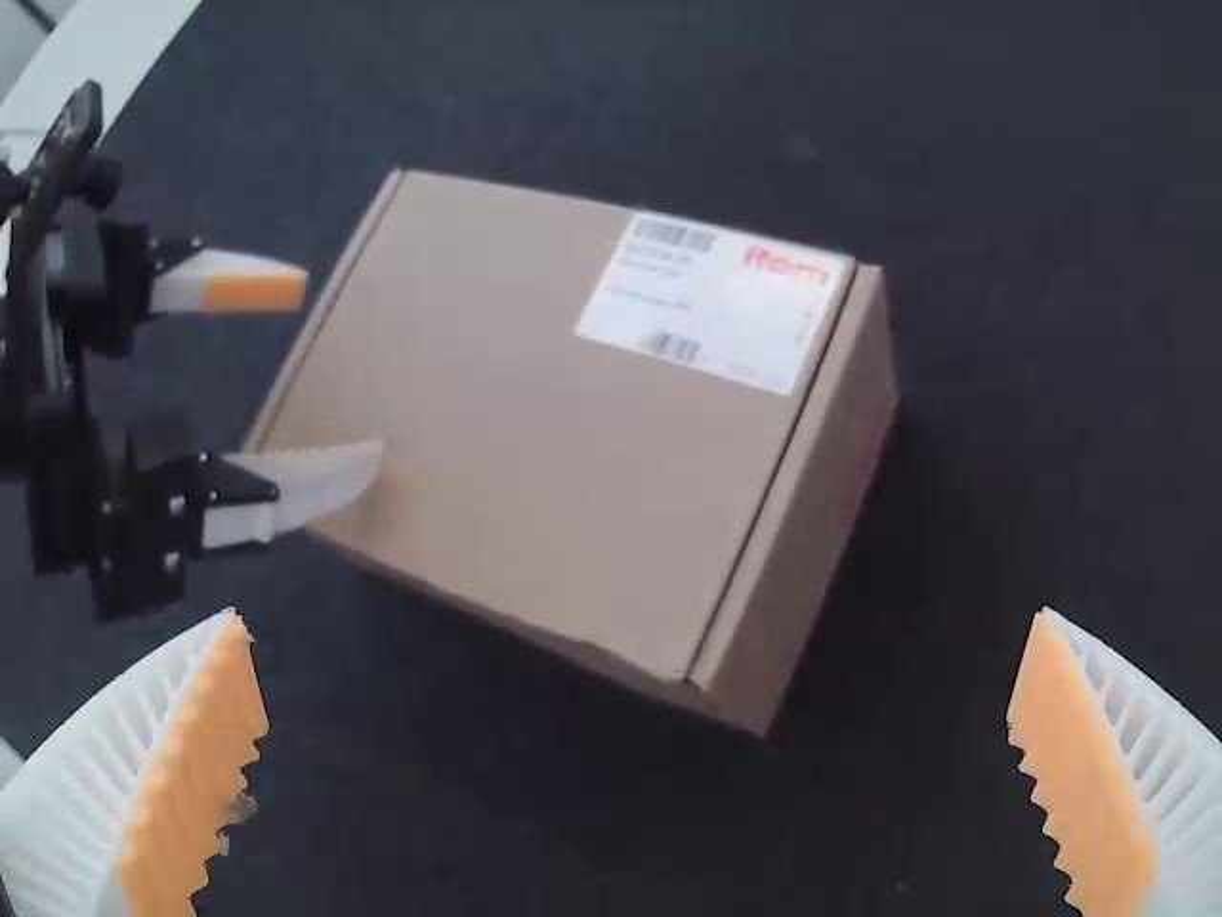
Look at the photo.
**What's your best estimate of how long the box at 575,423 is?**
19.3 centimeters

**Could you tell me the width of the box at 575,423?**
12.9 centimeters

**Calculate the distance from the box at 575,423 to the white label at 705,295.**
5.1 centimeters

**What's the distance from my viewpoint to the white label at 705,295?**
29.0 centimeters

